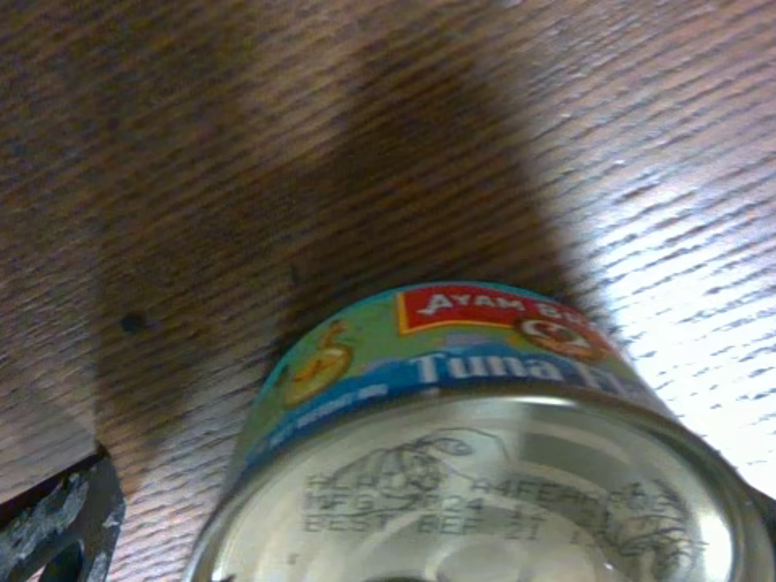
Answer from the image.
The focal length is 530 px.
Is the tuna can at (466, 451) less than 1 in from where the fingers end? Nope.
